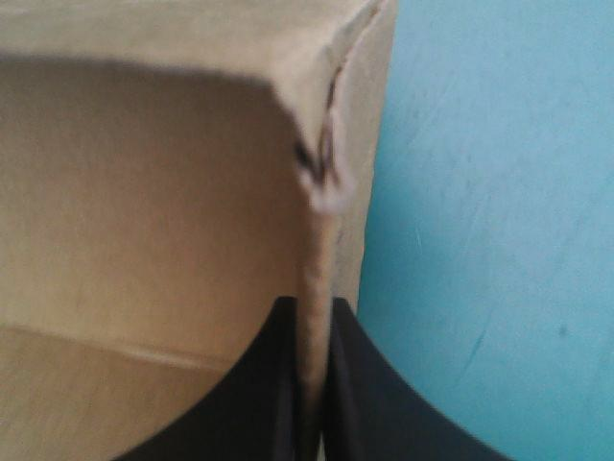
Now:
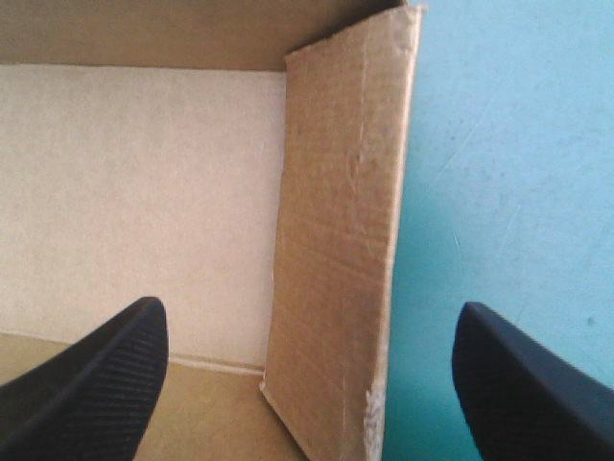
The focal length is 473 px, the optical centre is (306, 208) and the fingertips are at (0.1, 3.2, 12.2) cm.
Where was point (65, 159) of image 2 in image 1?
out of view
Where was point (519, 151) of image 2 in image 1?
[487, 129]
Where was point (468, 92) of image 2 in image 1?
[433, 60]
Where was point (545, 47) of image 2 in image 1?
[515, 7]
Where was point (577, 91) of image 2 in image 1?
[550, 58]
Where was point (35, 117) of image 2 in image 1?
out of view
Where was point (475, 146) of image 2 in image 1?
[440, 124]
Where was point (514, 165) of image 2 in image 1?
[482, 146]
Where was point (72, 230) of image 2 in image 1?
out of view
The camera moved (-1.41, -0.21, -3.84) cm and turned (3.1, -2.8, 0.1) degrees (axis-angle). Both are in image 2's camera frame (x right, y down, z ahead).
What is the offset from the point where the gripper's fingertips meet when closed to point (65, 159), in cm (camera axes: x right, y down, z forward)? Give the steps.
Match in image 1: out of view, so can't triangulate
Depth by eye ≈ 29.2 cm
Right of the camera ≈ -14.7 cm
Down from the camera ≈ -2.9 cm
Offset = (right, down, depth) - fingertips = (-14.7, -2.9, 29.2) - (0.1, 3.2, 12.2) = (-14.8, -6.1, 17.0) cm
Is that point where the fingertips would close? no
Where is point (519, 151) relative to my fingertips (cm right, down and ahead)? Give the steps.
Match in image 1: (487, 129)
Lens distortion: too large to triangulate
Depth by eye ≈ 24.5 cm
Right of the camera = (x - centre x) × depth / focal length = (519 - 306) × 24.5 / 473 = 11.0 cm
Down from the camera = (y - centre y) × depth / focal length = (151 - 208) × 24.5 / 473 = -3.0 cm
Offset = (right, down, depth) - fingertips = (11.0, -3.0, 24.5) - (0.1, 3.2, 12.2) = (10.9, -6.2, 12.3) cm
Is that point where the fingertips would close? no
